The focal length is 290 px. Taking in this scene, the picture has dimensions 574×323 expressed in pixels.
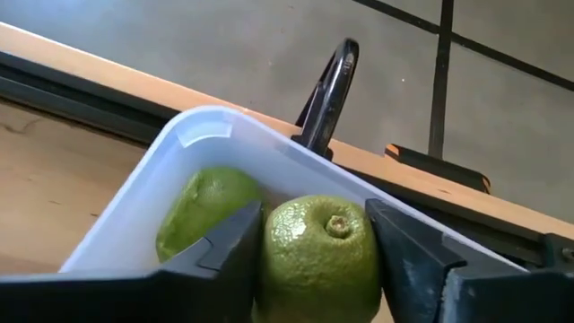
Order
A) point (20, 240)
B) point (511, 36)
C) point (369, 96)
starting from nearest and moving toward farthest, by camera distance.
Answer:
point (20, 240)
point (369, 96)
point (511, 36)

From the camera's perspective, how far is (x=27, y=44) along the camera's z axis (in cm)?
15.2

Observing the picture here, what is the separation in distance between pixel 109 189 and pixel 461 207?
19.3 cm

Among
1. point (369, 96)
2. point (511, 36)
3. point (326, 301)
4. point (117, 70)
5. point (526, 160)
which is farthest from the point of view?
point (511, 36)

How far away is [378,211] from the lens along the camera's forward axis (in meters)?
0.09

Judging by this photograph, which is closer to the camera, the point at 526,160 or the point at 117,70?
the point at 117,70

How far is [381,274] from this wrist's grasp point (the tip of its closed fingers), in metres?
0.03

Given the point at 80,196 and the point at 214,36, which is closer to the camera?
the point at 80,196

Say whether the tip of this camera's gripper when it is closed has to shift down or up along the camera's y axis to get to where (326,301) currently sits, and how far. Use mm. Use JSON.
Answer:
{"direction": "down", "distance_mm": 18}

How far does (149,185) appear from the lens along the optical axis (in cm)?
9.8

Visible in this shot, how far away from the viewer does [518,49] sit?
164.5 cm

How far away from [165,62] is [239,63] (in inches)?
11.31

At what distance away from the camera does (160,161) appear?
99mm

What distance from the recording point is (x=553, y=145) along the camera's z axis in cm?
145.2

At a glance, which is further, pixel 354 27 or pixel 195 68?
pixel 354 27

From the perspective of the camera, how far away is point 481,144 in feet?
4.42

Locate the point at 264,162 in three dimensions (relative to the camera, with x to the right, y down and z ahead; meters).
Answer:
(-0.011, 0.000, 0.115)

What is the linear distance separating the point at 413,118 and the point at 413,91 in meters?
0.15

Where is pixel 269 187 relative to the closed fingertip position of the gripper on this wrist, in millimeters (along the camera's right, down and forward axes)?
(-21, -8, 15)

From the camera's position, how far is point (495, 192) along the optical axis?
128.0 centimetres

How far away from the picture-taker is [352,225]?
0.288ft

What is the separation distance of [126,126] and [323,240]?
12.3 centimetres

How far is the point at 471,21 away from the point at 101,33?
1.84 meters

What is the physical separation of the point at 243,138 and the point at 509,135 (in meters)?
1.69

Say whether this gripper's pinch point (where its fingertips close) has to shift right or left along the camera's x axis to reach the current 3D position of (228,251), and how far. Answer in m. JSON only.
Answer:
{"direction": "left", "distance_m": 0.025}

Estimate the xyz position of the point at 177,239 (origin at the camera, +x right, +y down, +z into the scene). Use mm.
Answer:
(-44, 29, 111)

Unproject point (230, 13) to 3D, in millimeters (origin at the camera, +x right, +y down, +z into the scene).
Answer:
(-278, -654, 1274)
